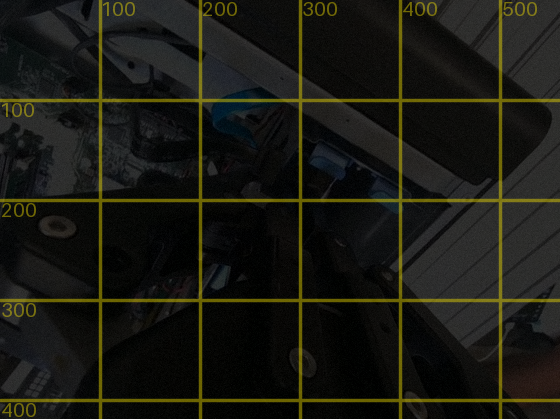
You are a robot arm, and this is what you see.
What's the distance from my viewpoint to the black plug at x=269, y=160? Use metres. 0.136 metres
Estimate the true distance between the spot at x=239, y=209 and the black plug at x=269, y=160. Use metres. 0.038 metres
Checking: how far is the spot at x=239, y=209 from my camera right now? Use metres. 0.104 metres
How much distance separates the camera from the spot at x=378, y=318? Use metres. 0.082 metres
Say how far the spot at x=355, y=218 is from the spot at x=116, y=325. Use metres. 0.164 metres
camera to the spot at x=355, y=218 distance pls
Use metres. 0.209 metres
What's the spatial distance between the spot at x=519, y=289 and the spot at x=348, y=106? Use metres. 0.389 metres
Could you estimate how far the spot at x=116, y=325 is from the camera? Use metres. 0.065 metres
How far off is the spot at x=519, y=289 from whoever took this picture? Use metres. 0.393 metres
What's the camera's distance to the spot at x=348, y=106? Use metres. 0.125 metres
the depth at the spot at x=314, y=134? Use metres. 0.146 metres
